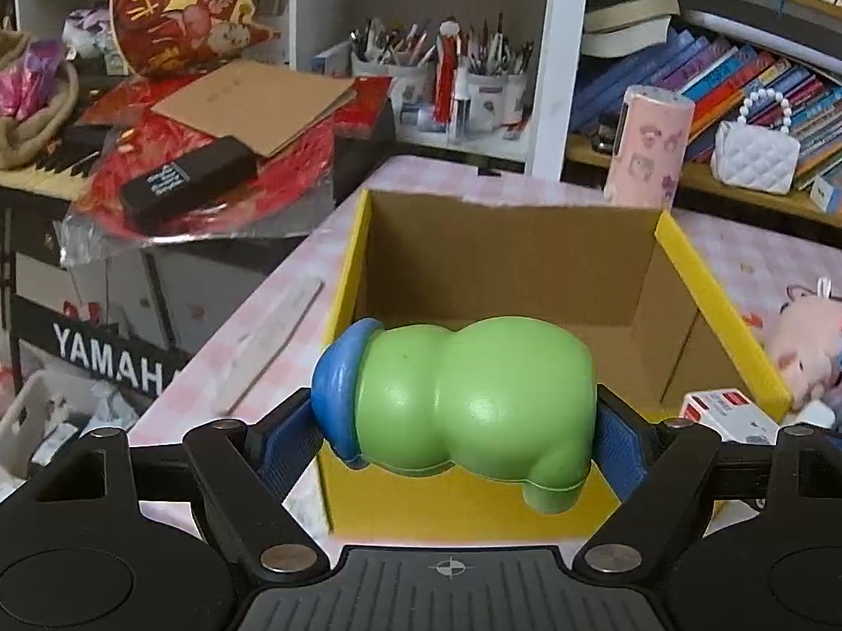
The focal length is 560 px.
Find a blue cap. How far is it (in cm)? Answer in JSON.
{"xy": [334, 381], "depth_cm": 12.3}
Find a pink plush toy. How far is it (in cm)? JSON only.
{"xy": [804, 345], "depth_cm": 38.3}
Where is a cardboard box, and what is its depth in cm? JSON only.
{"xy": [610, 274], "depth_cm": 44.9}
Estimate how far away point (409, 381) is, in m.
0.122
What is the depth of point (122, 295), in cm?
115.3
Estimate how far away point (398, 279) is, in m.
0.450
